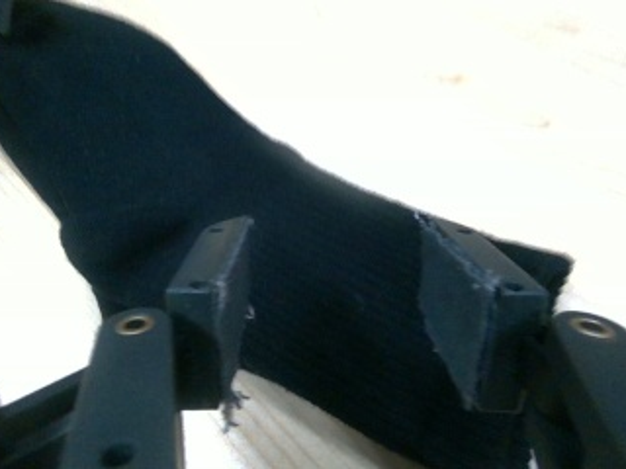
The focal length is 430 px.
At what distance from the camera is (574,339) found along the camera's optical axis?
0.07m

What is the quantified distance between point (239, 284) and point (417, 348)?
0.05 m

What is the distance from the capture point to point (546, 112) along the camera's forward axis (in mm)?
186

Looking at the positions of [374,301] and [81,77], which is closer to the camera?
[374,301]

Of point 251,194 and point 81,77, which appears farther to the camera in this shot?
point 81,77

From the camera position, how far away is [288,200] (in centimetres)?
15.7

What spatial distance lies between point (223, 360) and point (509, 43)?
208 millimetres

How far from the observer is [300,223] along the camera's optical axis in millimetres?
146

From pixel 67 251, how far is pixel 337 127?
0.12 meters

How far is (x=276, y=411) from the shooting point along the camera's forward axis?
0.13 metres

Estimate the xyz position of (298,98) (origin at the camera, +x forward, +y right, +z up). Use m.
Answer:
(0.193, -0.007, 0.062)

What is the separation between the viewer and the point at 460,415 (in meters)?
0.10

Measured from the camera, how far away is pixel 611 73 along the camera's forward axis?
197mm

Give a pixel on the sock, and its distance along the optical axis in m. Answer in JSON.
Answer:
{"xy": [319, 284], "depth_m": 0.127}

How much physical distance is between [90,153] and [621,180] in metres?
0.21

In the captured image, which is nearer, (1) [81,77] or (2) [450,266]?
(2) [450,266]

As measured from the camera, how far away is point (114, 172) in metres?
0.16

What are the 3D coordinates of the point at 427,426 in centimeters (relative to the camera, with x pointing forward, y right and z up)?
(9.9, 2.6, -4.5)
